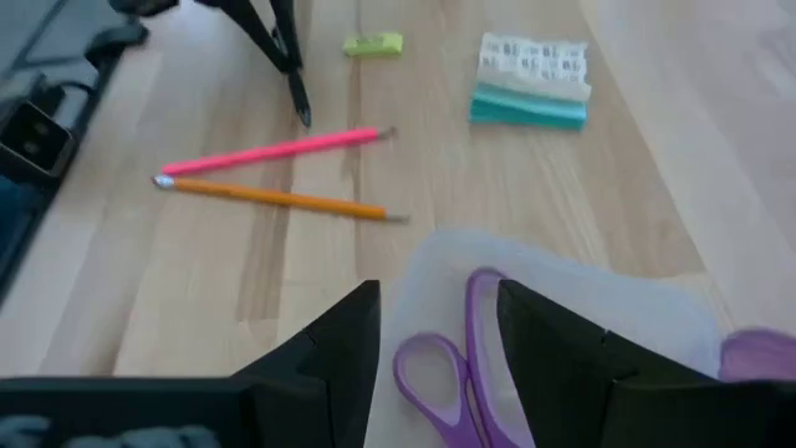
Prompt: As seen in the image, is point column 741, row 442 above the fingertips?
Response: No

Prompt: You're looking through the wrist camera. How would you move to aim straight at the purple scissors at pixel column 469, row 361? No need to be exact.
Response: 2 cm to the right and 8 cm down

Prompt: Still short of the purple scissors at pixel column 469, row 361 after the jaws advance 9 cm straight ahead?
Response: No

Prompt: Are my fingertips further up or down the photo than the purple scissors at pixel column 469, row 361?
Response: Up

